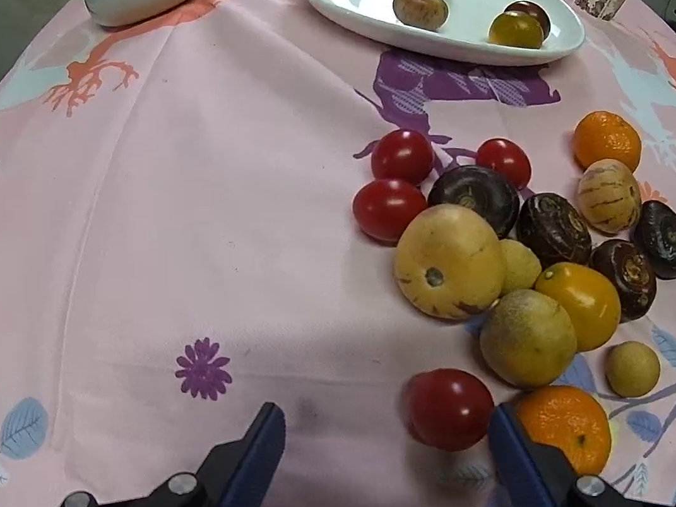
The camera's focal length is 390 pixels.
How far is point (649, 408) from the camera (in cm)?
16.3
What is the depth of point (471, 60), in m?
0.22
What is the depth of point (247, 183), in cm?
18.2
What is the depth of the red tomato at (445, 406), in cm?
14.1
